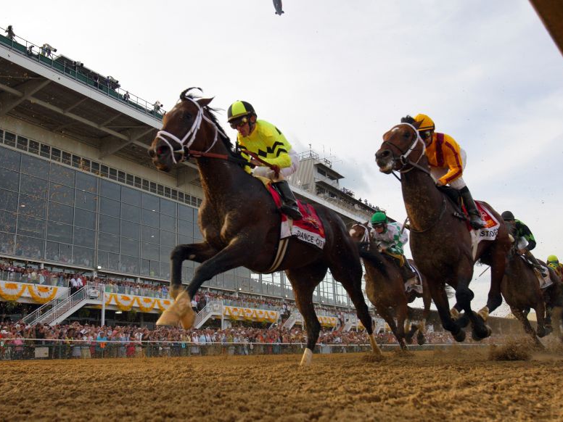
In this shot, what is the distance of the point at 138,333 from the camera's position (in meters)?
19.3

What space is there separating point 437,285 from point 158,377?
3.91m

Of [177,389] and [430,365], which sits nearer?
[177,389]

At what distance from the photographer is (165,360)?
35.2 feet

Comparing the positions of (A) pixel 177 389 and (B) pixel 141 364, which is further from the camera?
(B) pixel 141 364

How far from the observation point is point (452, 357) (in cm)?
849

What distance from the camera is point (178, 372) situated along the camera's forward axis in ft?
17.3

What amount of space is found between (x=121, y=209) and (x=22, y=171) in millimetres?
6383

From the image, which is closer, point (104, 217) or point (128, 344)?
point (128, 344)

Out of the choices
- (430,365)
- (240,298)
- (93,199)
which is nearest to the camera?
(430,365)

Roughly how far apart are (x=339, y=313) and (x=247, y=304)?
10224 millimetres

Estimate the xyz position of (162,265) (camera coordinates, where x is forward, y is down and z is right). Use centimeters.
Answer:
(3294, 336, -742)

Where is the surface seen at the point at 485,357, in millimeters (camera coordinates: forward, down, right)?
(8136, 2261, 3132)

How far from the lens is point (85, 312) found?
25.6 m

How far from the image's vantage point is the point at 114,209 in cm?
3077

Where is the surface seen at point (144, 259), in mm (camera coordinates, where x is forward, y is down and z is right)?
(31925, 2906, -8237)

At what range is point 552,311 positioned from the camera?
11.7 m

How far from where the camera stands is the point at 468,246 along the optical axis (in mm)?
6783

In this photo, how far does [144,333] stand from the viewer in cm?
1836

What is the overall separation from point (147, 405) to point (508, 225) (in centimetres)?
831

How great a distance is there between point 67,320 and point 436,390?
77.8ft

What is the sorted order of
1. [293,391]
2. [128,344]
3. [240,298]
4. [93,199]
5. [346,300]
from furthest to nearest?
[346,300], [240,298], [93,199], [128,344], [293,391]

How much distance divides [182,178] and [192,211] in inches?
95.0
